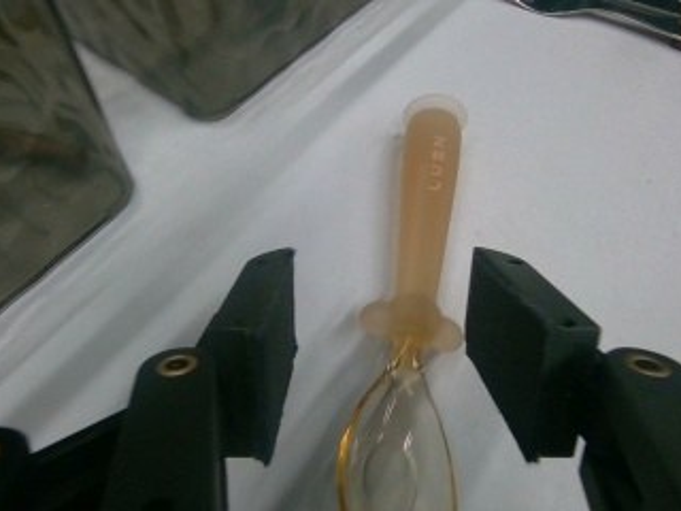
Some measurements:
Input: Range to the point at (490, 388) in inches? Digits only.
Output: 3.5
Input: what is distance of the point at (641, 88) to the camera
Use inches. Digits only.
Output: 7.5
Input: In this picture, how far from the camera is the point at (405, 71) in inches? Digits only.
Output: 7.1
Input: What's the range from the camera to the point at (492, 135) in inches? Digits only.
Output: 6.6
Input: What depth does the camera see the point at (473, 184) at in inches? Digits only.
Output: 6.2
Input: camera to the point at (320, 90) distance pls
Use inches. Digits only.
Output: 6.7
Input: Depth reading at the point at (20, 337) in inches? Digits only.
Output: 4.6
